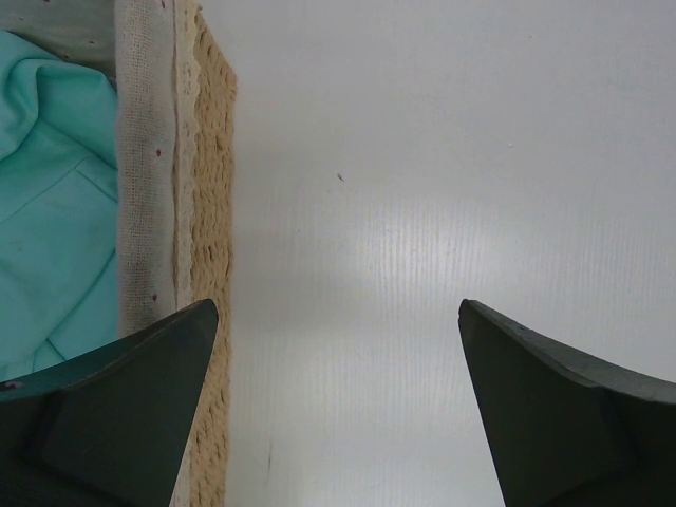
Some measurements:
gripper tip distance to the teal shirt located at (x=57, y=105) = 229 mm
